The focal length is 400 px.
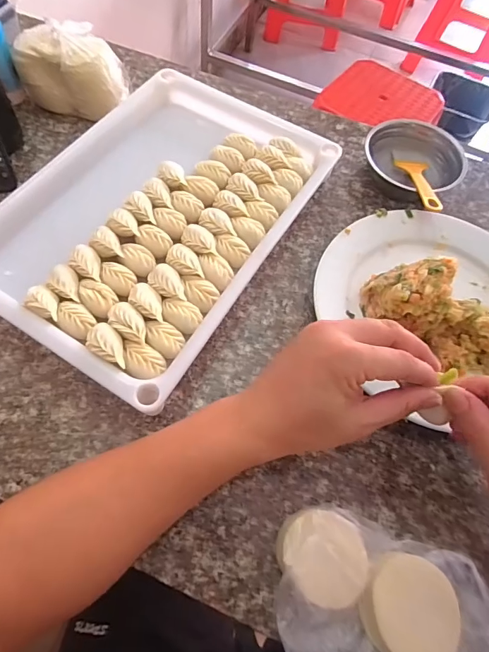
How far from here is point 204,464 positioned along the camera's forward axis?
0.954 ft

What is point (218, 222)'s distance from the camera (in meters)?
0.410

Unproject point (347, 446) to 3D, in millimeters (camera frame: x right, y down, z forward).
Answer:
(93, 109, 374)

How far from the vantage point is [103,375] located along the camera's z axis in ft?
1.102

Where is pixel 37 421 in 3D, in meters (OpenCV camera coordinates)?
(-0.189, 0.086, 0.357)

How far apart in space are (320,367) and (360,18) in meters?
2.346

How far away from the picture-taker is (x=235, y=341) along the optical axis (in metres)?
0.409

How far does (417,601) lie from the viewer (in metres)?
0.302

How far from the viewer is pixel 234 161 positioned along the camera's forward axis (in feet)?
1.513

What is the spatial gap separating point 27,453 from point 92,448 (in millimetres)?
55

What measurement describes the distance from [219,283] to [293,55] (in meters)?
1.968

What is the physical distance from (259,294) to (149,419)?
0.173 meters

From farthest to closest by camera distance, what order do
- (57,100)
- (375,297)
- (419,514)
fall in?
(57,100) → (375,297) → (419,514)

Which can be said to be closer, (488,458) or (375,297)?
(488,458)

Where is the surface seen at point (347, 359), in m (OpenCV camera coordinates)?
(0.065, 0.021, 0.262)

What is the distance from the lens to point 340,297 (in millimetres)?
426

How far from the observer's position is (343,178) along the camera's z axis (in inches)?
20.66

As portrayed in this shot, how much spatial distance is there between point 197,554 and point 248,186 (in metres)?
0.356

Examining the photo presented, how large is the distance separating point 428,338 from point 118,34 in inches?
43.05

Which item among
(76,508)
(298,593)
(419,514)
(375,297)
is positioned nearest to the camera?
(76,508)

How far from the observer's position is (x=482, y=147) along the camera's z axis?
1379mm

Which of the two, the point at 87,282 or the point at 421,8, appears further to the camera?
the point at 421,8

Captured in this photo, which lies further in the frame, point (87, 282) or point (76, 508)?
point (87, 282)
